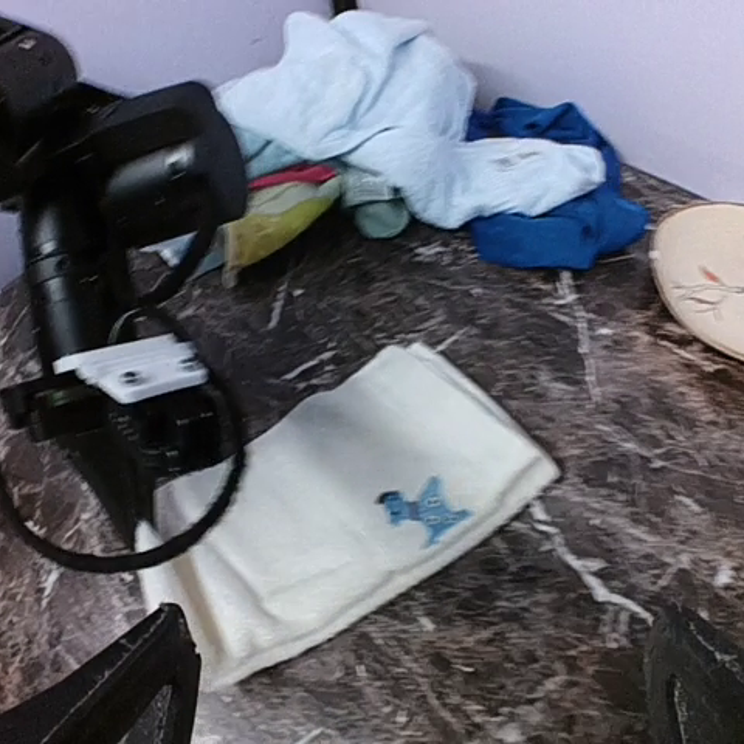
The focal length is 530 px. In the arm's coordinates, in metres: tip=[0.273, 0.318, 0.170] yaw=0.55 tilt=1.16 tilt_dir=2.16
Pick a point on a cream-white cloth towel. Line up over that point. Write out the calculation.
Cream-white cloth towel: pixel (397, 468)
Where the gripper would land: (453, 707)
Offset right in the image ~ -0.026 m
Offset up in the image ~ 0.128 m
Image right, in the arm's axes = (cos(yaw), sin(yaw)) = (cos(0.55), sin(0.55)) = (0.853, 0.523)
Image up, in the arm's axes = (-sin(yaw), cos(yaw)) = (-0.523, 0.853)
Move = offset right * image right + offset up * image up = -0.026 * (0.853, 0.523) + 0.128 * (-0.523, 0.853) = (-0.089, 0.096) m
New position = tip + move = (0.273, 0.318) + (-0.089, 0.096) = (0.184, 0.414) m
Length of the move = sqrt((-0.089)**2 + 0.096**2) = 0.131 m
Lined up to begin with (within 0.02 m)? 0.131 >= 0.02, so no
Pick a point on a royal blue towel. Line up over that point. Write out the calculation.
Royal blue towel: pixel (594, 225)
Where the gripper would land: (453, 707)
Offset right in the image ~ 0.121 m
Offset up in the image ~ 0.309 m
Image right, in the arm's axes = (cos(yaw), sin(yaw)) = (cos(0.55), sin(0.55)) = (0.853, 0.523)
Image up, in the arm's axes = (-sin(yaw), cos(yaw)) = (-0.523, 0.853)
Move = offset right * image right + offset up * image up = 0.121 * (0.853, 0.523) + 0.309 * (-0.523, 0.853) = (-0.058, 0.327) m
New position = tip + move = (0.273, 0.318) + (-0.058, 0.327) = (0.215, 0.645) m
Length of the move = sqrt((-0.058)**2 + 0.327**2) = 0.332 m
Lined up to begin with (within 0.02 m)? 0.332 >= 0.02, so no
